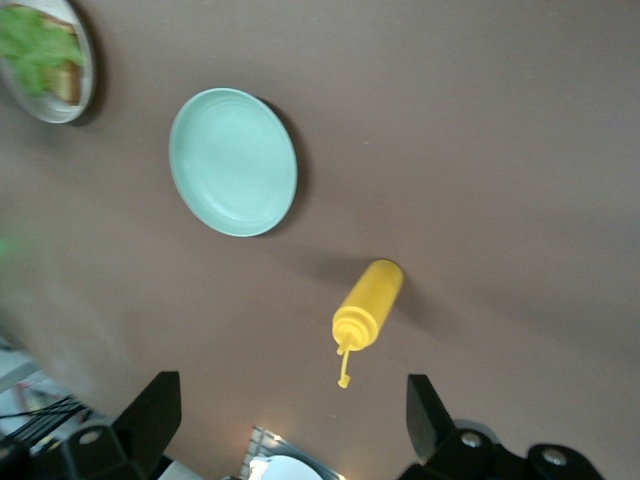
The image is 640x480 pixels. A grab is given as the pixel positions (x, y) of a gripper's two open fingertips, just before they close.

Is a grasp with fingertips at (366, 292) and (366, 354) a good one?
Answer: Yes

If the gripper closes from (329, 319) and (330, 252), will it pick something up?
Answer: No

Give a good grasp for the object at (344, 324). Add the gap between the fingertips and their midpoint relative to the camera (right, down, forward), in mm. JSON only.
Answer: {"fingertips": [[322, 331], [393, 310]], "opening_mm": 85, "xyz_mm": [34, 81, 389]}

